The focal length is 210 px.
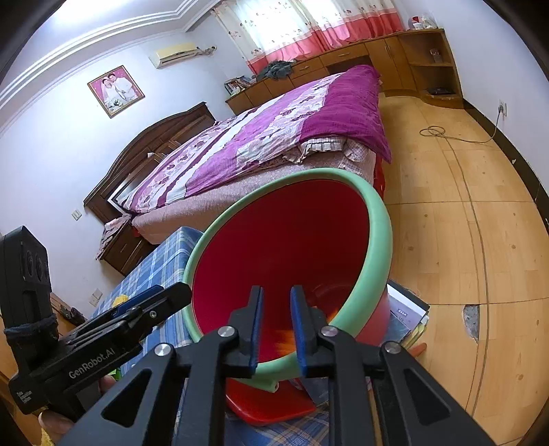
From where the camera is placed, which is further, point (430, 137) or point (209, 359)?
point (430, 137)

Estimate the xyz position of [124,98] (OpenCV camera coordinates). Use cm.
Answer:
(-178.5, -166.1, 158.3)

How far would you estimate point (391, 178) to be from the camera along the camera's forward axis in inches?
39.21

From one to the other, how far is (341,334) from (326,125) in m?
0.539

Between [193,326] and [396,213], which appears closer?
[193,326]

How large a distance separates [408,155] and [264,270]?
4.073ft

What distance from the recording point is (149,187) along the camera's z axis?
5.339 ft

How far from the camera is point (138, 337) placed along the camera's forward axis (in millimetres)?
90

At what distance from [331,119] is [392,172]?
75.2cm

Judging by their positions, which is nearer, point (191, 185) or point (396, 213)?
point (396, 213)

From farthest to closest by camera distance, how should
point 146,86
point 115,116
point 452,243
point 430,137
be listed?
1. point 146,86
2. point 115,116
3. point 430,137
4. point 452,243

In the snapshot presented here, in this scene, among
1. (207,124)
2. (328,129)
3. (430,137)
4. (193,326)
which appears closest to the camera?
(193,326)

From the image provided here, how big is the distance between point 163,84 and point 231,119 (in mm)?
1183

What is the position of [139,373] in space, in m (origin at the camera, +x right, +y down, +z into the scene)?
(-0.048, 0.047, 0.051)

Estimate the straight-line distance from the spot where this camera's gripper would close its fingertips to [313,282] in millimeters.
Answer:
275

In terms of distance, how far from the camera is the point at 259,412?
0.640ft

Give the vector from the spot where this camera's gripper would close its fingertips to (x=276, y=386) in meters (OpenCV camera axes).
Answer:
(-0.001, 0.084, 0.012)

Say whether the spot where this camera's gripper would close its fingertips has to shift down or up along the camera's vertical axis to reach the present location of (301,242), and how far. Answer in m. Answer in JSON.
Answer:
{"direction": "up", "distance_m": 0.030}

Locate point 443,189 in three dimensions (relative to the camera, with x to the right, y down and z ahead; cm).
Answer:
(81.7, -23.7, 76.4)

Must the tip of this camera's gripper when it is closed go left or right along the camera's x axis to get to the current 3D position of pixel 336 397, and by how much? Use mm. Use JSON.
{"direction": "right", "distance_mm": 17}

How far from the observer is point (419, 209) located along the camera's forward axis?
0.784 metres

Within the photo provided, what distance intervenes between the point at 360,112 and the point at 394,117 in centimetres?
148.3

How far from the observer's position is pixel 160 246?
1.549ft

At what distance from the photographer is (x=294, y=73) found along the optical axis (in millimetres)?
2160

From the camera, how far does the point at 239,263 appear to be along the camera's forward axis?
0.320m

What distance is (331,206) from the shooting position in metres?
0.263

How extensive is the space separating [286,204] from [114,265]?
182.4cm
